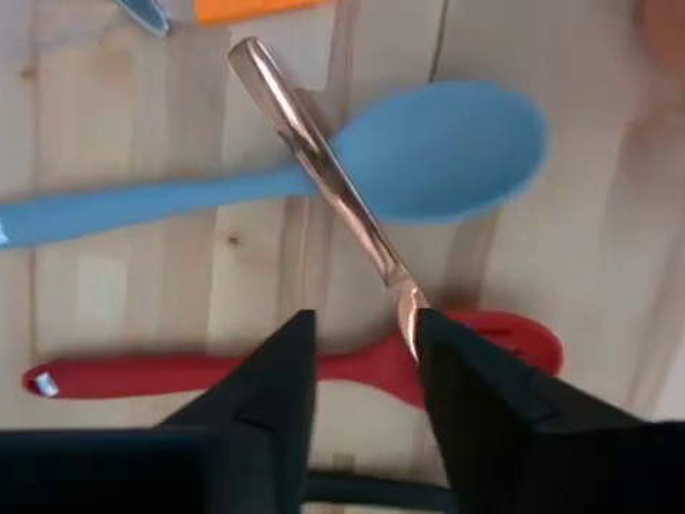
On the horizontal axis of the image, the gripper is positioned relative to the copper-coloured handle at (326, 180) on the right.
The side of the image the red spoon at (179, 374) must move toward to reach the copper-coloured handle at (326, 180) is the right.
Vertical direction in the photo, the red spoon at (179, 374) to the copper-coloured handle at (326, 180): up.
